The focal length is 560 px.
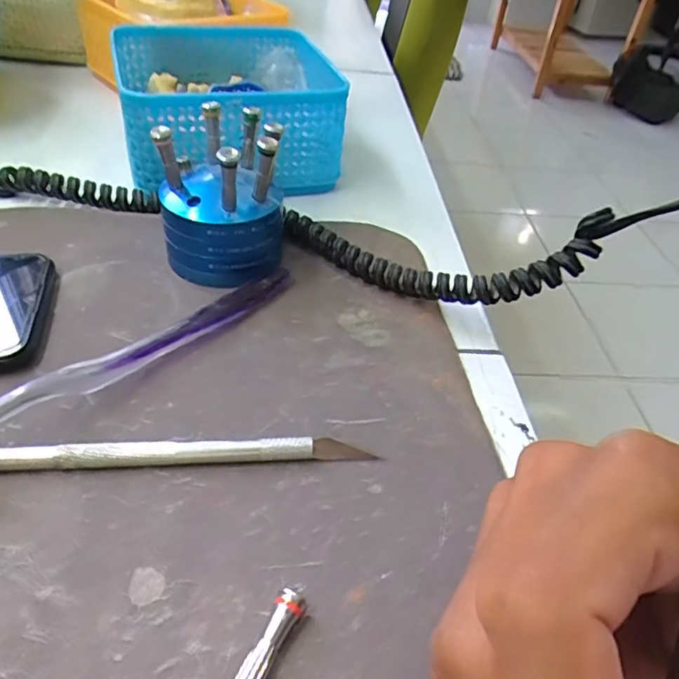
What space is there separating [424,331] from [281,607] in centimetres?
14.5

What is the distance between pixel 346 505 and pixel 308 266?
142mm

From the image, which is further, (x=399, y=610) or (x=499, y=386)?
(x=499, y=386)

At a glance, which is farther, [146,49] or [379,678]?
[146,49]

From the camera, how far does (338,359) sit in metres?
0.24

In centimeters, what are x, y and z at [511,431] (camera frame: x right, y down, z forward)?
(7.0, 3.7, 22.8)

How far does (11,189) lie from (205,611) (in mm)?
270

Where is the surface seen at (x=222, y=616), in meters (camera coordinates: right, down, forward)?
(-0.034, 0.080, 0.162)

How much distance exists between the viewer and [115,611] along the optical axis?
0.527 feet

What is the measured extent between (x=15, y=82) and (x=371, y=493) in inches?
17.89

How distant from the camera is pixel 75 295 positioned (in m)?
0.26

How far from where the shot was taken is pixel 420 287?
0.892 ft

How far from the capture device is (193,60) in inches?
15.76

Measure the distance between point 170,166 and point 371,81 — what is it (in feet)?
1.18

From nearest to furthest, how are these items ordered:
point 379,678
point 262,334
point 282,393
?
1. point 379,678
2. point 282,393
3. point 262,334

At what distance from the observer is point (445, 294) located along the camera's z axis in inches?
10.47

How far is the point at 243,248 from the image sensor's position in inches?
10.38

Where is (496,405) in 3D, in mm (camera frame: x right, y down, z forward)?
(66, 28, 236)

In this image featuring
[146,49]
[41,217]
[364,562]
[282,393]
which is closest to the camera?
[364,562]

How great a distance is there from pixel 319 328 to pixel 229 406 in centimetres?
6.1

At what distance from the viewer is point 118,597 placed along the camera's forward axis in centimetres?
16.4

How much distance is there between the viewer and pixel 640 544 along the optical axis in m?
0.10
